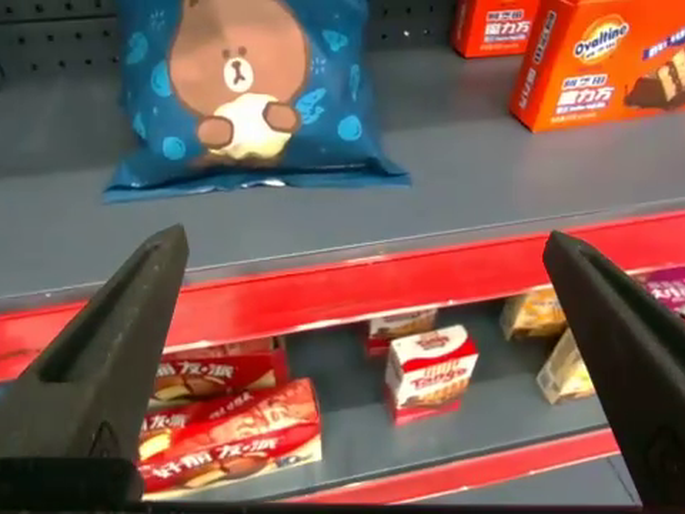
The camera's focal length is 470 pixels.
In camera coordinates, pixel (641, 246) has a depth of 34.0 cm.
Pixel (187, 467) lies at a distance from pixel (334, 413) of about 18.5 cm.
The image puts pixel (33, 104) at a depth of 41.6 cm.
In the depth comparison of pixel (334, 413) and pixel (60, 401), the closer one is pixel (60, 401).
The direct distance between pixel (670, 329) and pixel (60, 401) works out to 10.5 cm.
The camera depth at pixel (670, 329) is 8.7 cm.
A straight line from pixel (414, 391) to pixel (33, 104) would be 49.4 cm long.
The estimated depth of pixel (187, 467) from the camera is 49.4 cm.
